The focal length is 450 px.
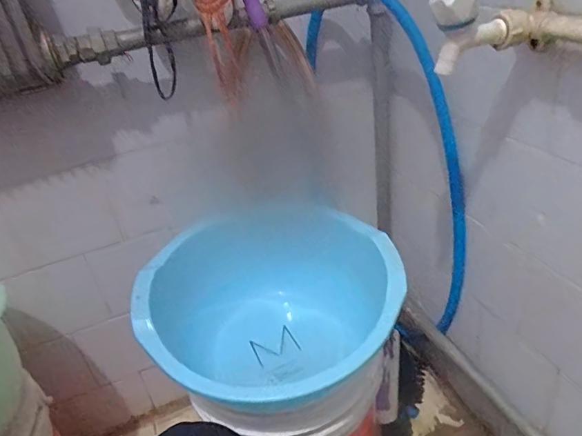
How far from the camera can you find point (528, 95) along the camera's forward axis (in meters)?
0.52

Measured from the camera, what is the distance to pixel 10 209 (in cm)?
68.8

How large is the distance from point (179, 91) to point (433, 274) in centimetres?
57.1

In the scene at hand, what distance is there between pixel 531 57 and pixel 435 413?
0.72 m

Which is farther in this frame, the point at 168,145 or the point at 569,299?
the point at 168,145

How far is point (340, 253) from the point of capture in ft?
2.35

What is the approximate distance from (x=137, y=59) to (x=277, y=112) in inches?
9.26

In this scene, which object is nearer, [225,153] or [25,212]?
[25,212]

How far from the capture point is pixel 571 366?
1.987ft

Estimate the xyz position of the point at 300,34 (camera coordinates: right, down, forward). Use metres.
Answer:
(0.015, -0.283, 0.698)

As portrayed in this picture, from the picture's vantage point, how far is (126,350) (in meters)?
0.89

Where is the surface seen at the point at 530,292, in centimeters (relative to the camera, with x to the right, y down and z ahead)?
(34.1, 10.7, 64.6)

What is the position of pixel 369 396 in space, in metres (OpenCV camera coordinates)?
(0.111, 0.251, 0.637)

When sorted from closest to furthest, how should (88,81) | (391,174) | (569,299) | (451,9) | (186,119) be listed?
(451,9), (569,299), (88,81), (186,119), (391,174)

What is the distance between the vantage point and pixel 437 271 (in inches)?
34.40

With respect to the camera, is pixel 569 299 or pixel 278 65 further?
pixel 278 65

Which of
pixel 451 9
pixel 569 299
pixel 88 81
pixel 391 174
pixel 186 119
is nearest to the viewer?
pixel 451 9

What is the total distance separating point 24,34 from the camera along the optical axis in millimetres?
488

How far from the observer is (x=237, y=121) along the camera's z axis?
2.514 ft

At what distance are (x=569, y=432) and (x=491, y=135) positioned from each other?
16.73 inches

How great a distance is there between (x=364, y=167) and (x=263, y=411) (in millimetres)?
495

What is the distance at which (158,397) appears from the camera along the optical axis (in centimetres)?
94.8

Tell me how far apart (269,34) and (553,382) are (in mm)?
637
